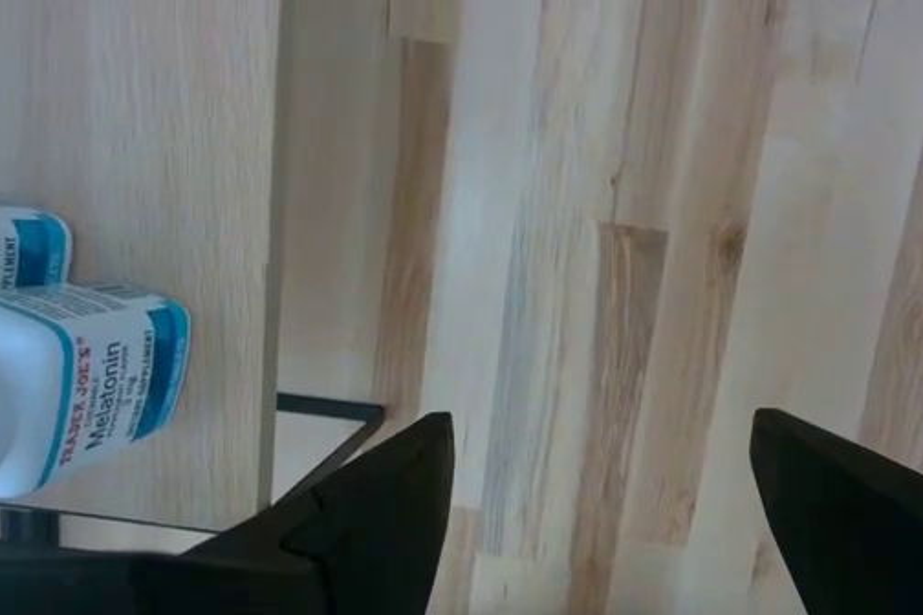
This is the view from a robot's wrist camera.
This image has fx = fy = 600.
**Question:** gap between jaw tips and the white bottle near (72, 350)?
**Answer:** About 14.3 cm

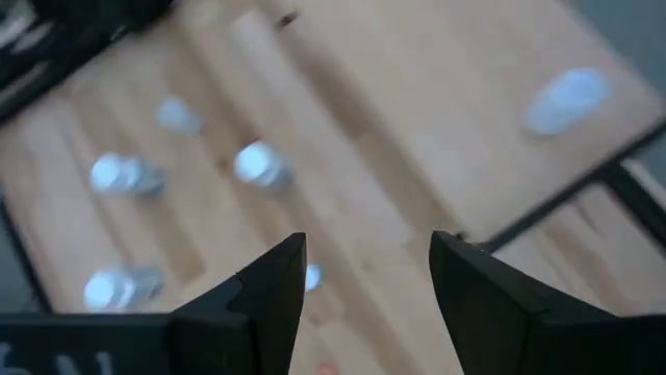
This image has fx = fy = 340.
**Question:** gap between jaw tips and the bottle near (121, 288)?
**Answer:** About 42.3 cm

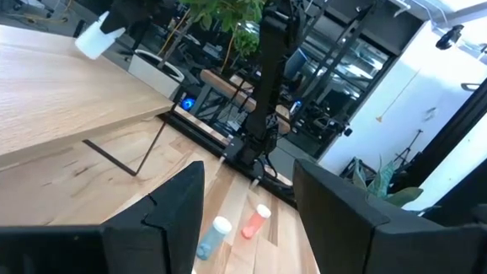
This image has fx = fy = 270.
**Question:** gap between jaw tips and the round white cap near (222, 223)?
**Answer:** About 29.6 cm

